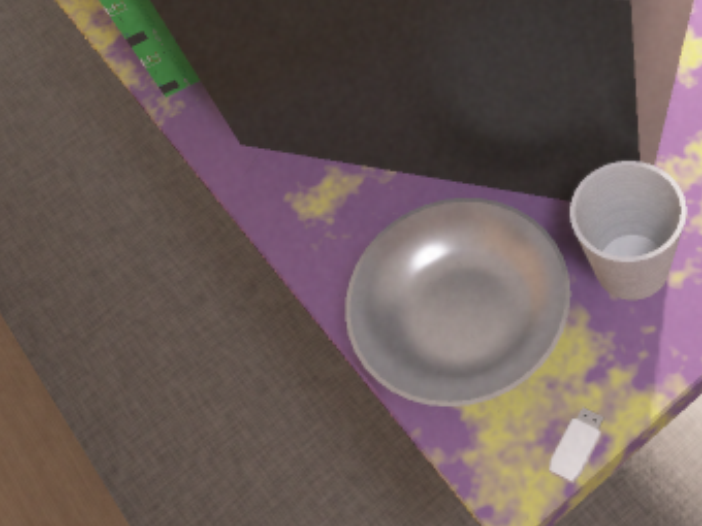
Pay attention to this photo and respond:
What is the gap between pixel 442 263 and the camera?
2.410 feet

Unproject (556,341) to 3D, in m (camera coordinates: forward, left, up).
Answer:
(0.662, -0.124, -0.047)

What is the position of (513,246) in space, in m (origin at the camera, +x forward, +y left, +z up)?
(0.718, -0.106, 0.011)

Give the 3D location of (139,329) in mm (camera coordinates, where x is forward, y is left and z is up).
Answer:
(1723, 314, -97)

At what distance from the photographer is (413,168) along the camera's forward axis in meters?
0.77

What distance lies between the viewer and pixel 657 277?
0.66 metres

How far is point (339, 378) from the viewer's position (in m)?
1.60

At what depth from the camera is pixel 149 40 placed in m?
0.81

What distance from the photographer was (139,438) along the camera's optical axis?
64.59 inches

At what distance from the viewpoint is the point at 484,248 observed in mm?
728

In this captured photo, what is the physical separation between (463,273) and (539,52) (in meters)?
0.18

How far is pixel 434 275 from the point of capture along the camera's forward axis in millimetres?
733

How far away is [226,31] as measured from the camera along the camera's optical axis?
688 mm
